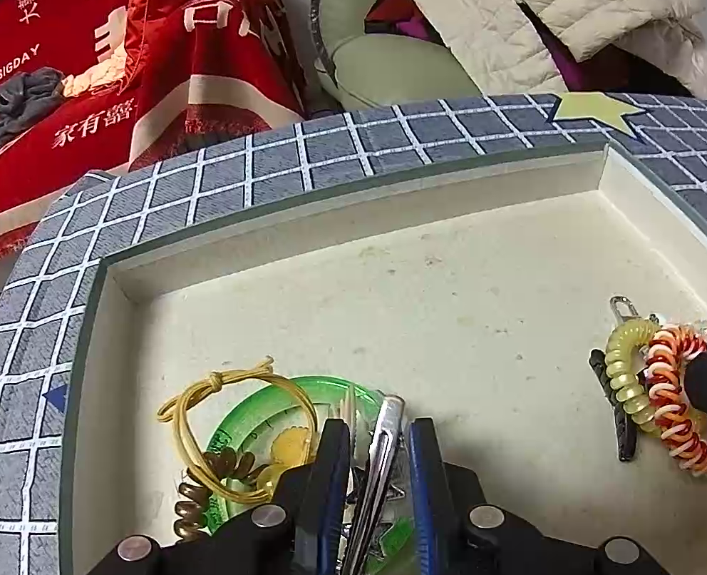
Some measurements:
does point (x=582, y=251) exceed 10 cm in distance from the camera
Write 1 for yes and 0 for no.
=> 1
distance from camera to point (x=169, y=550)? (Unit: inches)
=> Approx. 2.7 in
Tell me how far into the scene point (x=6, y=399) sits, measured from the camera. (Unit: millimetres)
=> Approx. 181 mm
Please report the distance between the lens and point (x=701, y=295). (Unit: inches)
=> Approx. 6.7 in
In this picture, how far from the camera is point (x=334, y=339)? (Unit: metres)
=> Approx. 0.183 m
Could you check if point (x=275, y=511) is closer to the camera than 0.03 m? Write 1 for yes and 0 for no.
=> 0
